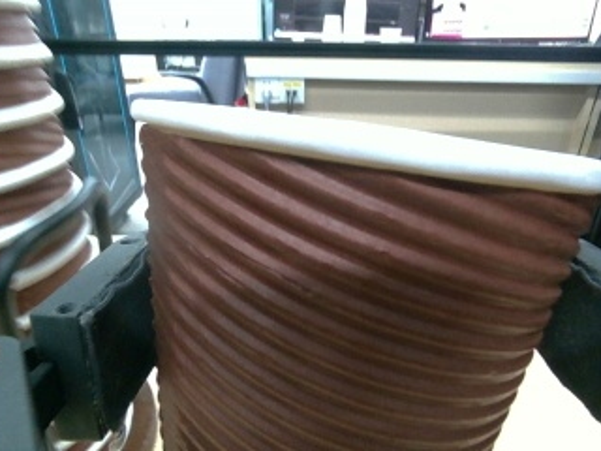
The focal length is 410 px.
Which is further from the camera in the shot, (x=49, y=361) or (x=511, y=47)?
(x=511, y=47)

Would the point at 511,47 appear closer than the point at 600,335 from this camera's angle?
No

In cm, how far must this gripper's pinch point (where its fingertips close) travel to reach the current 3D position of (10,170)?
9.5

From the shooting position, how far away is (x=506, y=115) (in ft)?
4.678

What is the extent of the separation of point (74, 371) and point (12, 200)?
0.074 m

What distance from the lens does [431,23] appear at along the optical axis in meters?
1.696

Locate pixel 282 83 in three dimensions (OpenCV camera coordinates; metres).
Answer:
(-0.059, -0.479, 1.380)

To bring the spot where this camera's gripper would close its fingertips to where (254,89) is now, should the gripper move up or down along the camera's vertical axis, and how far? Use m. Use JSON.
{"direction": "up", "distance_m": 0.469}

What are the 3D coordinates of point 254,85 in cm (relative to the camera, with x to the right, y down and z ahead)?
(-15.5, -47.4, 138.5)

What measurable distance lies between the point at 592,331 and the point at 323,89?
4.629ft

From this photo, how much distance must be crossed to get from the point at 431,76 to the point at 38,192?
1437 millimetres

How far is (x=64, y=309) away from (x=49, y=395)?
0.044 ft

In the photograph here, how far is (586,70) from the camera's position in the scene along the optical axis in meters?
1.339

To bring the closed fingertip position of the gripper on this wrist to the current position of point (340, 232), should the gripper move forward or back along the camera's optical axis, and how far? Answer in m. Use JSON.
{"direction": "back", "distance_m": 0.059}

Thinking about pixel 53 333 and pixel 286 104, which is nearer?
pixel 53 333

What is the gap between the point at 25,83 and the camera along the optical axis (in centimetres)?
11.8

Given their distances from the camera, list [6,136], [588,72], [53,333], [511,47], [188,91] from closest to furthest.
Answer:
1. [53,333]
2. [6,136]
3. [511,47]
4. [588,72]
5. [188,91]

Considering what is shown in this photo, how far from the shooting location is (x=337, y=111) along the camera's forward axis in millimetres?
1426

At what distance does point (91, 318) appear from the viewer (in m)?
0.065

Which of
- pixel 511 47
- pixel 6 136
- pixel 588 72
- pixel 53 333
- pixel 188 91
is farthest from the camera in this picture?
pixel 188 91

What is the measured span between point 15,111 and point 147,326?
0.255 ft

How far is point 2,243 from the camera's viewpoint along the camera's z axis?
11.4 cm

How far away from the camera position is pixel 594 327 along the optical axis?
0.071 meters

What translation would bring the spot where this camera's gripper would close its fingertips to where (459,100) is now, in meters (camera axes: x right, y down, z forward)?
(0.542, -0.442, 1.293)

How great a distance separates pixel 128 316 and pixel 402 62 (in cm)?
144.1

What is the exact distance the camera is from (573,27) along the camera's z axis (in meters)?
1.525

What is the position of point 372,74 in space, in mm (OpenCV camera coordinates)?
(244, -509, 1366)
